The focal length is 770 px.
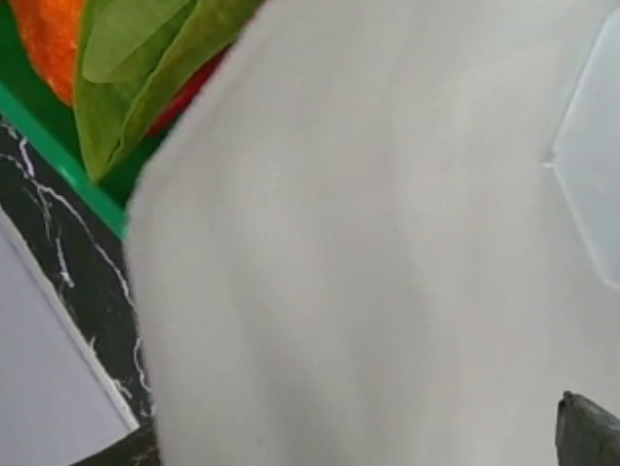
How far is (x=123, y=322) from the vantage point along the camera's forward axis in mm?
436

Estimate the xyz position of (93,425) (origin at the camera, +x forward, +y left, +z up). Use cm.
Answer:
(46.5, 12.8, -11.5)

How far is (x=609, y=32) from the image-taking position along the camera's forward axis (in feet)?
0.971

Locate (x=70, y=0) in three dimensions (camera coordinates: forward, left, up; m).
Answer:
(0.307, 0.088, 0.085)

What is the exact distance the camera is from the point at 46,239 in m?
0.437

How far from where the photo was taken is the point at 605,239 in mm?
314

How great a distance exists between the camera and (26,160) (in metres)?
0.426

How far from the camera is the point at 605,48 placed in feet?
0.979

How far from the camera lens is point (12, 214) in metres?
0.441

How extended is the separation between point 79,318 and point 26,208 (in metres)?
0.066

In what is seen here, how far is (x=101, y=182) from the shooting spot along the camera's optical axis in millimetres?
338

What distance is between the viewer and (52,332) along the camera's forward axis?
460 millimetres

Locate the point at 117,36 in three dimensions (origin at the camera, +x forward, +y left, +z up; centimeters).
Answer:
(29.5, 6.8, 7.0)
